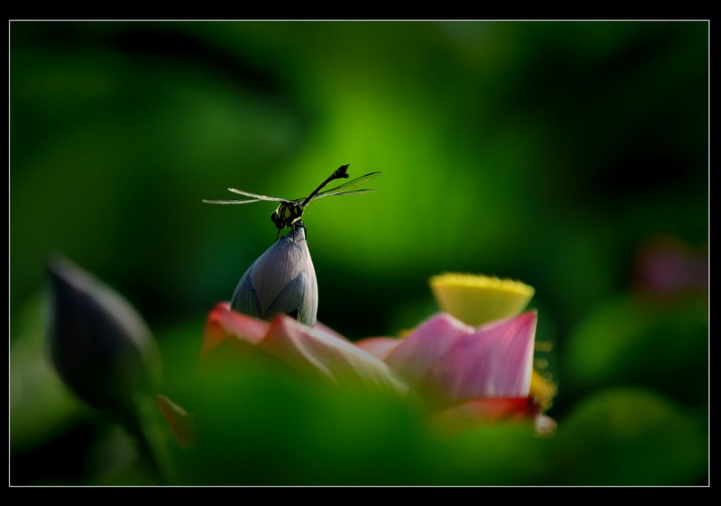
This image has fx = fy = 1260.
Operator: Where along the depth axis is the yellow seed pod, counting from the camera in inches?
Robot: I'd estimate 27.2 inches.
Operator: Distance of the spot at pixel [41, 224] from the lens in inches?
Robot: It's roughly 36.0 inches from the lens.
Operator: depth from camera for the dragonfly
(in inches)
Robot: It's roughly 24.3 inches from the lens.
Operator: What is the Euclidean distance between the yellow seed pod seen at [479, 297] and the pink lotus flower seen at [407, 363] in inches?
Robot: My estimate is 5.0 inches.
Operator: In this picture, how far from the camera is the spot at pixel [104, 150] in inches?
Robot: The camera is 38.0 inches from the spot at pixel [104, 150].
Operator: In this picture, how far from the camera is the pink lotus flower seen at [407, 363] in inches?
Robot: The pink lotus flower seen at [407, 363] sits about 22.6 inches away.
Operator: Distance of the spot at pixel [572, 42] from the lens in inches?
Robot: I'd estimate 39.7 inches.
